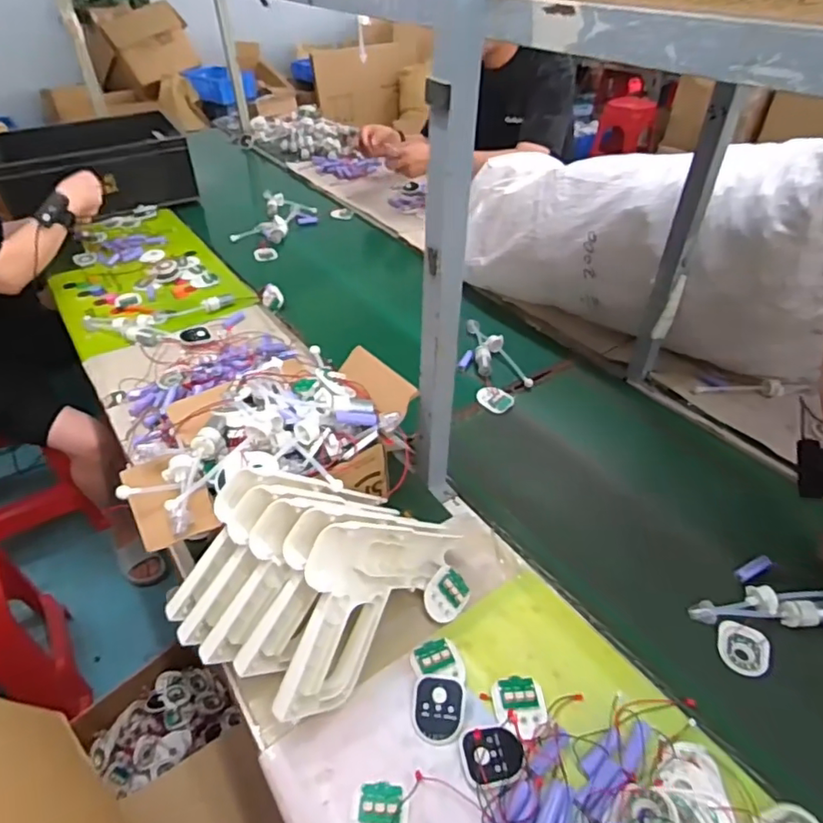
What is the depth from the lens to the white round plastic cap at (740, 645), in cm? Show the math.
Edges: (743, 624), (743, 677)
Real span across the view ~ 5.7 cm
Span in pixels = 677 - 624 = 53 px
Focal length ~ 570 px
Distance from the camera = focal length * real span / span in pixels = 570 * 5.7 / 53 = 61.3 cm
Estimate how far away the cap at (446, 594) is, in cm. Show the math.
Edges: (461, 576), (429, 617)
Real span across the view ~ 5.7 cm
Span in pixels = sqrt((461 - 429)**2 + (617 - 576)**2) = 52 px
Distance from the camera = focal length * real span / span in pixels = 570 * 5.7 / 52 = 62.5 cm
